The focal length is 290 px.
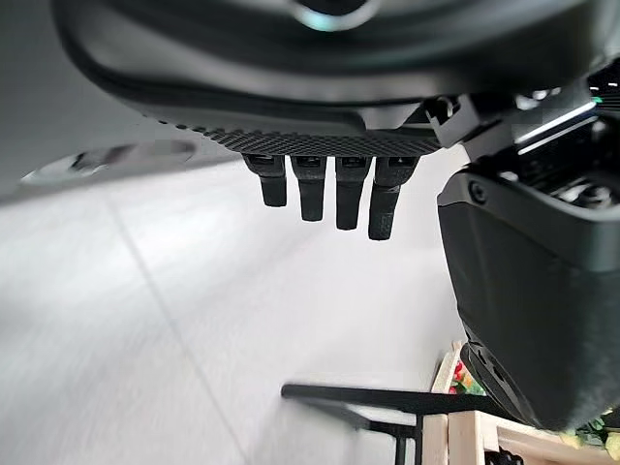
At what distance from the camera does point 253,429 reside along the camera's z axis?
544 millimetres

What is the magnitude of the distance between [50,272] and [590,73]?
527mm

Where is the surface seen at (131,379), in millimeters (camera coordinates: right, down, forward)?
(-281, 193, 422)

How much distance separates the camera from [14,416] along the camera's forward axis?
32.4 cm

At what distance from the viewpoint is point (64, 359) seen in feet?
1.222

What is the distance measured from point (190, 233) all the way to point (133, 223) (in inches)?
3.67

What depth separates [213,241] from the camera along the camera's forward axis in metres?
0.575

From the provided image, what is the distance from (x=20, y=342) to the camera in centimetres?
34.5

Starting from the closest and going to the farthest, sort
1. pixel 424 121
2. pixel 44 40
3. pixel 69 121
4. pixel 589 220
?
pixel 589 220, pixel 424 121, pixel 44 40, pixel 69 121

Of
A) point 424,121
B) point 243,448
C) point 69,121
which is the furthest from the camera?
point 243,448

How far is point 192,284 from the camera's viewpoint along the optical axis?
0.523 meters

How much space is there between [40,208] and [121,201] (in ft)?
0.325

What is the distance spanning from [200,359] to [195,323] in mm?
62

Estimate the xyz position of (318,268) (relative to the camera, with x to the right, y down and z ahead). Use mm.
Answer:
(-23, 67, 797)

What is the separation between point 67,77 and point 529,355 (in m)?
0.271

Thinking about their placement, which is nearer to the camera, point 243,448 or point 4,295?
point 4,295

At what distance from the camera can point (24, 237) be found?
14.50 inches

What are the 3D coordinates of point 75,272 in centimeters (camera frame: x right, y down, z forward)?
(-34.5, 3.9, 40.1)

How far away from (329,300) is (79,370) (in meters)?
0.534

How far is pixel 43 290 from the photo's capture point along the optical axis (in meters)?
0.371

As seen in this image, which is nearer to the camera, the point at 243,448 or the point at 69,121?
the point at 69,121

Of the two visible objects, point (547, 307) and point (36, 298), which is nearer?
point (547, 307)

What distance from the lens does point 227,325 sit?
0.555 meters
